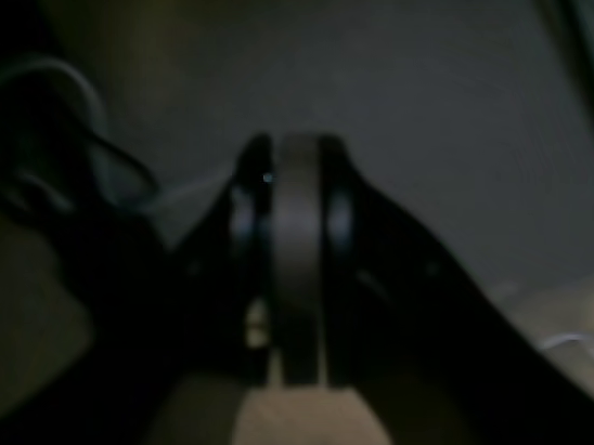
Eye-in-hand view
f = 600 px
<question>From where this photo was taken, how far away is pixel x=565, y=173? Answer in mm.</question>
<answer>519 mm.</answer>
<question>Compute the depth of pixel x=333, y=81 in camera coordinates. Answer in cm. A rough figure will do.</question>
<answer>53 cm.</answer>
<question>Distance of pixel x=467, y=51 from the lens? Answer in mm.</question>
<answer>509 mm.</answer>
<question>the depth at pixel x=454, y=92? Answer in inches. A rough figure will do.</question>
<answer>20 in.</answer>
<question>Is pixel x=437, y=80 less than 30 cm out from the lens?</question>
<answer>No.</answer>
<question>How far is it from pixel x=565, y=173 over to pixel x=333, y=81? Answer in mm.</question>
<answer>220 mm.</answer>
